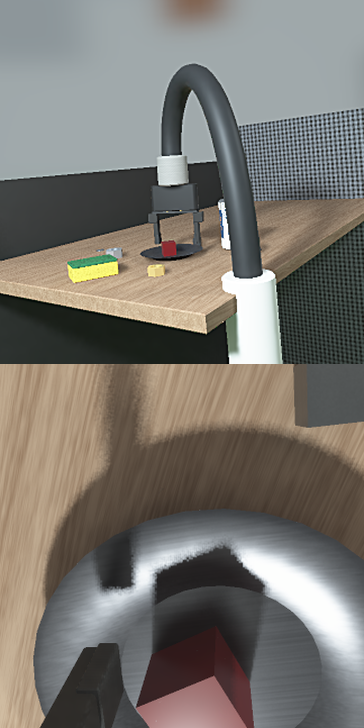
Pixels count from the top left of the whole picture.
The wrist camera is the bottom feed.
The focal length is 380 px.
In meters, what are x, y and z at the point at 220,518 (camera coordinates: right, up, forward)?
(0.013, 0.009, 0.127)

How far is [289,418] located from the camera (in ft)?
0.419

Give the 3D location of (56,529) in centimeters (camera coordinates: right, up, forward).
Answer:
(-4.9, 0.7, 15.0)

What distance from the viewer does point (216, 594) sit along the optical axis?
148 mm

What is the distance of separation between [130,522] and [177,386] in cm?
5.2

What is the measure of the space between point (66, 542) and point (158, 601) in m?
0.043

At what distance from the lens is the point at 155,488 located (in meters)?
0.141

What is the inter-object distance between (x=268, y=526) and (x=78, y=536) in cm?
7.4

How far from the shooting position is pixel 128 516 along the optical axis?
0.146 meters

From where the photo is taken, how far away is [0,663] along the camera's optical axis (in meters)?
0.175

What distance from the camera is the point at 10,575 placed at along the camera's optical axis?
0.160 m

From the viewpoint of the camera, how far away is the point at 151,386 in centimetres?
12.9

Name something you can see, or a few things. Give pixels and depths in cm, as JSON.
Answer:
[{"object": "plate", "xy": [257, 601], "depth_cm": 14.7}, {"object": "block", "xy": [196, 686], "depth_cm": 12.6}]

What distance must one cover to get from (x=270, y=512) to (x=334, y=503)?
0.076ft

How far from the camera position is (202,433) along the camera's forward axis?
132 millimetres
